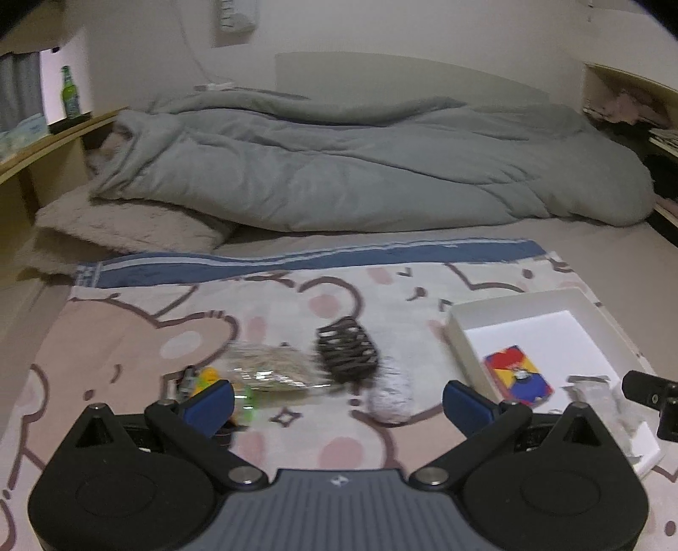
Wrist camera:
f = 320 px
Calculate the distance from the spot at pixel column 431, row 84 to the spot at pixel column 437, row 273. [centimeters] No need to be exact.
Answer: They're about 90 centimeters apart.
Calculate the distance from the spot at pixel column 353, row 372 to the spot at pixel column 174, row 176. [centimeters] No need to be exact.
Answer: They're about 47 centimeters apart.
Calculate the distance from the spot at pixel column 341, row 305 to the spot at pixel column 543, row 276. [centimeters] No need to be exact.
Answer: They're about 40 centimeters apart.
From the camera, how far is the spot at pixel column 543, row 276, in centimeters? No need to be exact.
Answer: The spot at pixel column 543, row 276 sits about 52 centimeters away.
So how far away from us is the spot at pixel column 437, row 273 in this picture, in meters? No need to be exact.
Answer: About 0.50 meters from the camera.
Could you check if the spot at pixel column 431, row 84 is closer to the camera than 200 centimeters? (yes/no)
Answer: Yes.
